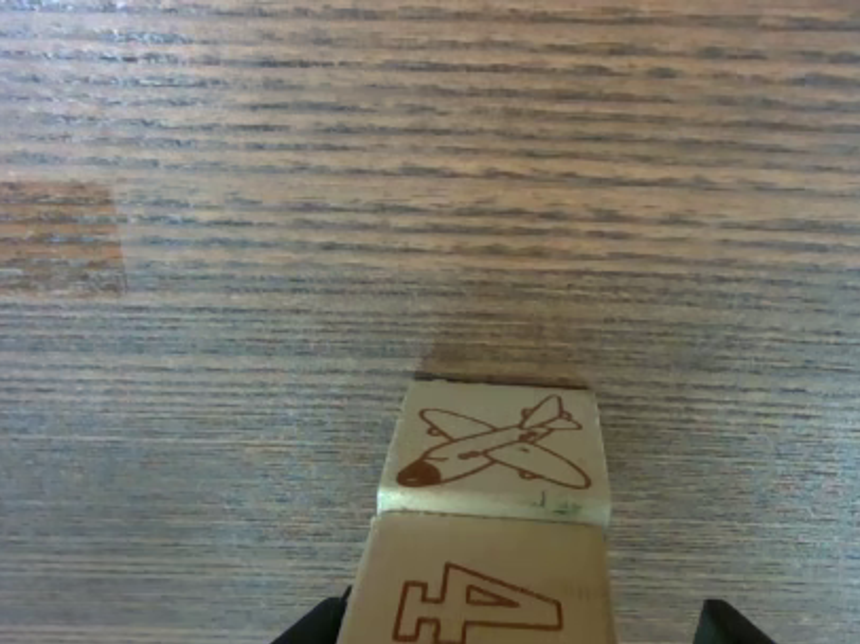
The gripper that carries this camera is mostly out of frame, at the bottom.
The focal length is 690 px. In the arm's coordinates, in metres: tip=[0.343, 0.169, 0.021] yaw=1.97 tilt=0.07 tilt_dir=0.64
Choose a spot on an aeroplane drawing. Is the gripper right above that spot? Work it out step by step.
Aeroplane drawing: pixel (479, 445)
Where the gripper would land: (524, 487)
Gap right in the image ~ -0.006 m
Gap up in the image ~ 0.022 m
Image right, in the arm's axes = (cos(yaw), sin(yaw)) = (cos(1.97), sin(1.97)) = (-0.389, 0.921)
Image up, in the arm's axes = (-sin(yaw), cos(yaw)) = (-0.921, -0.389)
Move = gap right * image right + gap up * image up = -0.006 * (-0.389, 0.921) + 0.022 * (-0.921, -0.389) = (-0.018, -0.014) m
Goal = tip + move = (0.343, 0.169) + (-0.018, -0.014) = (0.325, 0.155) m
Distance to move = sqrt((-0.018)**2 + (-0.014)**2) = 0.023 m
Lined up (within 0.02 m)? 0.023 >= 0.02, so no
